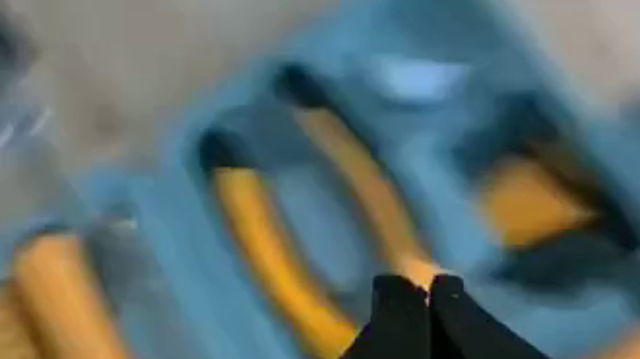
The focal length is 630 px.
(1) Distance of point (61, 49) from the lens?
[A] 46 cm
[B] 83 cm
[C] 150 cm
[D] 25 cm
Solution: [D] 25 cm
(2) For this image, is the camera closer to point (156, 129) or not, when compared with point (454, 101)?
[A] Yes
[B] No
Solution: [B] No
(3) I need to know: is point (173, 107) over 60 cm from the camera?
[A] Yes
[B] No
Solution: [B] No
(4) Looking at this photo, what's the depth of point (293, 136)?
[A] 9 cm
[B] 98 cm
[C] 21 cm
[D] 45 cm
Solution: [C] 21 cm
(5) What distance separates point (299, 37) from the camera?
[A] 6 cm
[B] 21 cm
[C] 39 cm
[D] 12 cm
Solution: [B] 21 cm
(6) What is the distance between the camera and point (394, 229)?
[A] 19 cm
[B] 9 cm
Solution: [A] 19 cm
